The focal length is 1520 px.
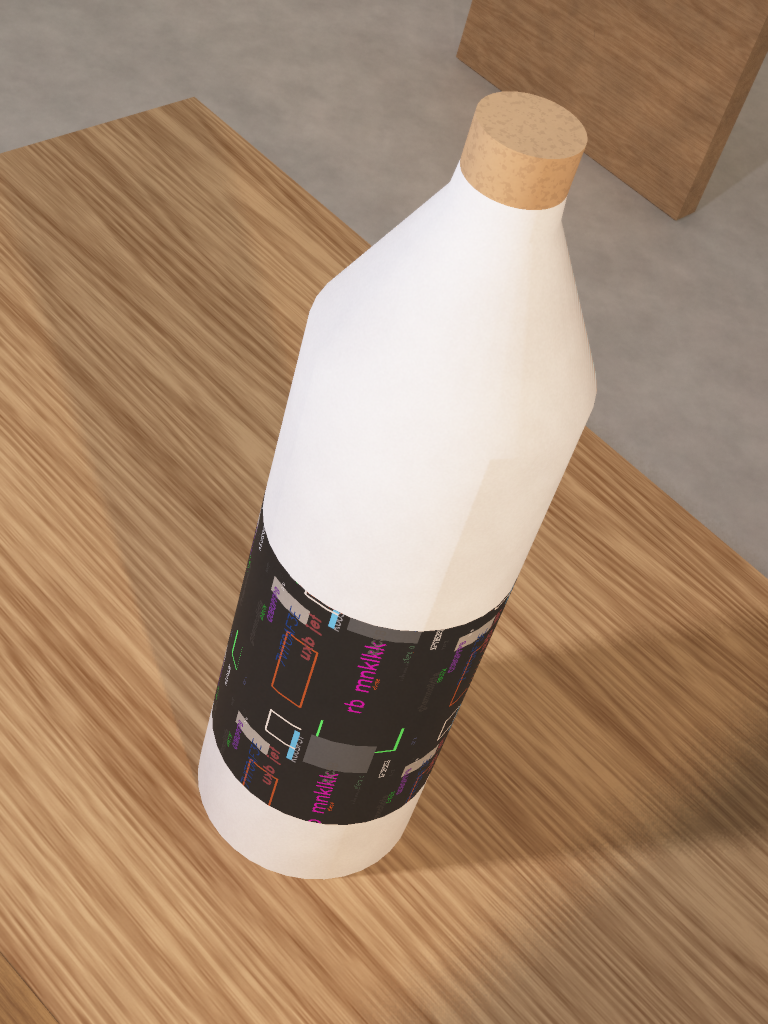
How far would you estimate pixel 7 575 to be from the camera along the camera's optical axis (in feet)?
2.124

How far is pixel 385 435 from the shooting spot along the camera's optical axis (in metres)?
0.418

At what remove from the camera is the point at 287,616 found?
1.598 feet

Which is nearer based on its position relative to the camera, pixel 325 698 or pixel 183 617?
pixel 325 698

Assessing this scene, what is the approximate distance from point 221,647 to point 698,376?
130.4 centimetres

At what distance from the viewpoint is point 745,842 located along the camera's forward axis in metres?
0.640

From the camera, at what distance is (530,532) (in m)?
0.463

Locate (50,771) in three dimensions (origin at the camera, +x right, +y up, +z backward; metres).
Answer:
(-0.129, -0.101, -0.588)

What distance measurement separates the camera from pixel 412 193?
1978mm

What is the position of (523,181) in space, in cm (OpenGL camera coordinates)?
(3.6, 8.4, -38.6)

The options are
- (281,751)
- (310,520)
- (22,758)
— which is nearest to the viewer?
(310,520)

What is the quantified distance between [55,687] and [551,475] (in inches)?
10.37

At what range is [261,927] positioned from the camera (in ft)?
1.848

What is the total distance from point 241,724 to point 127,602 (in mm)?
133

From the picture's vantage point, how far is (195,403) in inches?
29.33

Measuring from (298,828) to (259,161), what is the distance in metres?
0.472

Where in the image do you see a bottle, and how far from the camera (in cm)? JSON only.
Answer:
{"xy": [402, 502], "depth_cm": 43.2}

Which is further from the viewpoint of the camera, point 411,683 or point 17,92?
point 17,92
